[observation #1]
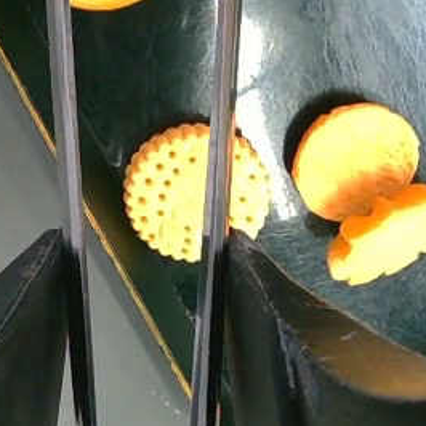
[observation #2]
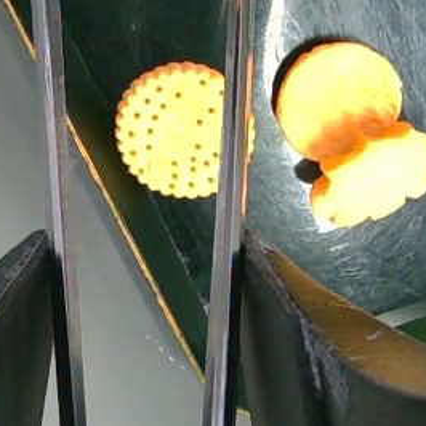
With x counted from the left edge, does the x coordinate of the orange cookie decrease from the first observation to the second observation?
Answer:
Yes.
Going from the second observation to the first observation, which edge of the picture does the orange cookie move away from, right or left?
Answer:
Left.
